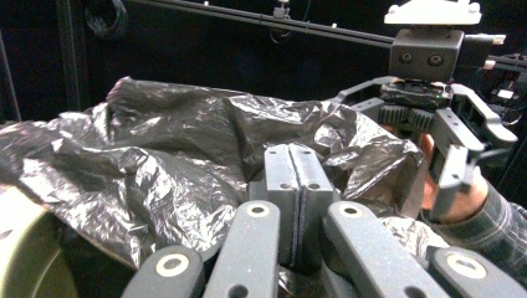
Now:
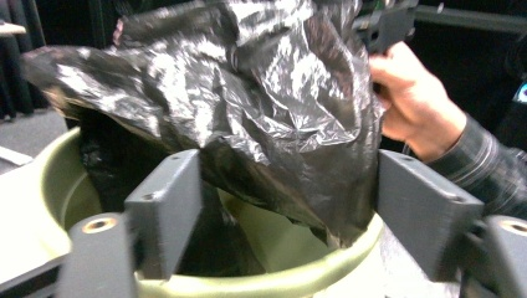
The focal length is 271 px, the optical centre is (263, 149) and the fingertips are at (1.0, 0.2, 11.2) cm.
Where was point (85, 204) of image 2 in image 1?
[58, 293]
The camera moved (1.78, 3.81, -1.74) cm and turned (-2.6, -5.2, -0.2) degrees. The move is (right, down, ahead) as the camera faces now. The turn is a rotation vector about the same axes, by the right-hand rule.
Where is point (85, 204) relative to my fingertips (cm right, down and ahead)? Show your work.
Same point in image 1: (58, 293)
Lens distortion: small
With the camera's turn undone = (58, 293) rotated by (2.6, 5.2, 0.2) degrees = (98, 269)
Shift in y = 269 − 204 = 65 px
Pixels from centre = 269 − 149 = 120 px
Depth = (focal length × move down − pixels from centre × move ahead) ÷ shift = (271 × 3.81 − 120 × (-1.74)) ÷ 65 = (1032.51 − (-208.8)) ÷ 65 = 1241.31 ÷ 65 = 19.1 cm
Right of the camera ≈ -12.7 cm
Down from the camera ≈ 3.9 cm
From the fingertips = (right, down, depth) − fingertips = (-12.7, 3.9, 19.1) − (1.0, 0.2, 11.2) = (-13.7, 3.7, 7.9) cm
Would the fingertips close on that exact spot? no
